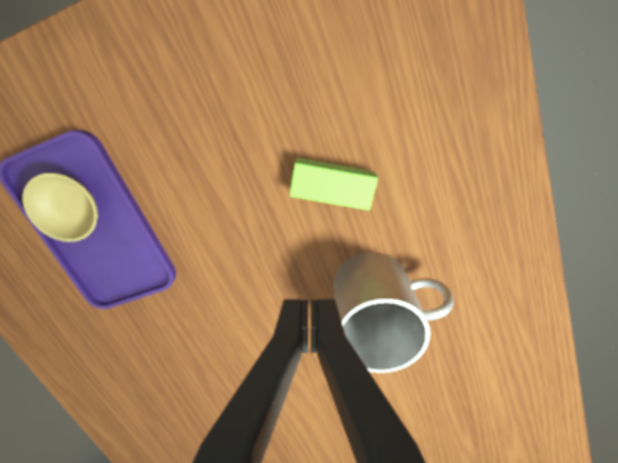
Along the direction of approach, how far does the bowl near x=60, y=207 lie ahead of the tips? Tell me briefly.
Approximately 27.6 cm.
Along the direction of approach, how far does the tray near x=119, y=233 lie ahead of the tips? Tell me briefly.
Approximately 28.0 cm.
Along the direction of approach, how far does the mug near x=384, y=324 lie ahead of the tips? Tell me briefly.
Approximately 25.5 cm.
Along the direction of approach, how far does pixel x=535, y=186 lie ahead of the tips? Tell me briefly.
Approximately 27.2 cm.
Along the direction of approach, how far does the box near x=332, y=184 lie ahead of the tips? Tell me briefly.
Approximately 25.1 cm.
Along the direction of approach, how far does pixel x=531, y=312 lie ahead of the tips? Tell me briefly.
Approximately 27.7 cm.
